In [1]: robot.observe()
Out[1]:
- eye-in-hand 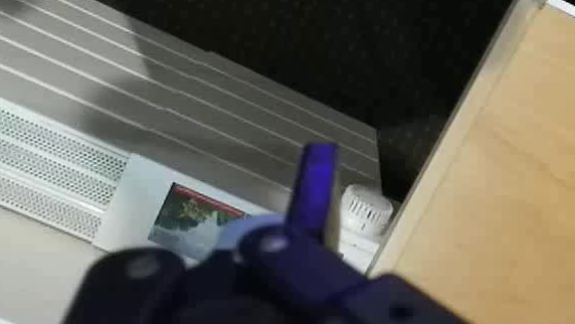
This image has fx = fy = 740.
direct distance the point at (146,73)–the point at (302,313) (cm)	95.7
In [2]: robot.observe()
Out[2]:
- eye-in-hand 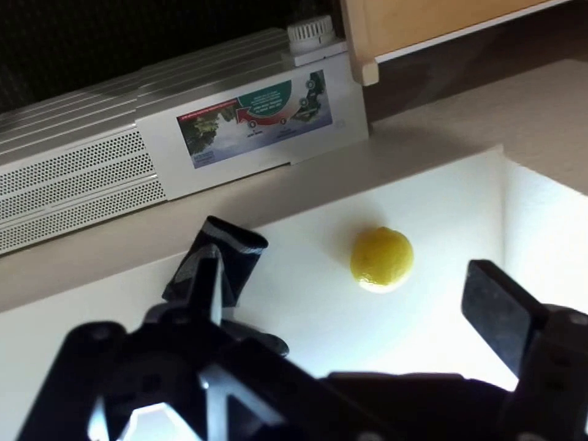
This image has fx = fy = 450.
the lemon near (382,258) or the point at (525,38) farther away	point at (525,38)
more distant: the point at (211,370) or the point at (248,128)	point at (248,128)
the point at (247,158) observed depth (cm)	62.7
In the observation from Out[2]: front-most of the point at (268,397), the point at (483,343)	point at (268,397)
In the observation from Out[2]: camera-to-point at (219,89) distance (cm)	60.0
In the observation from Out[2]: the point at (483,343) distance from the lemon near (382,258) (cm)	30.3
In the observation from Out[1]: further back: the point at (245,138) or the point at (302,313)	point at (245,138)
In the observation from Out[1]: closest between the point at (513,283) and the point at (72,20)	point at (513,283)
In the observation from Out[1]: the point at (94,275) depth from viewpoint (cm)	11.4
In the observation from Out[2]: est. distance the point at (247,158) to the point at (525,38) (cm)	62.5
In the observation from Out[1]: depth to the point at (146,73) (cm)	102.9
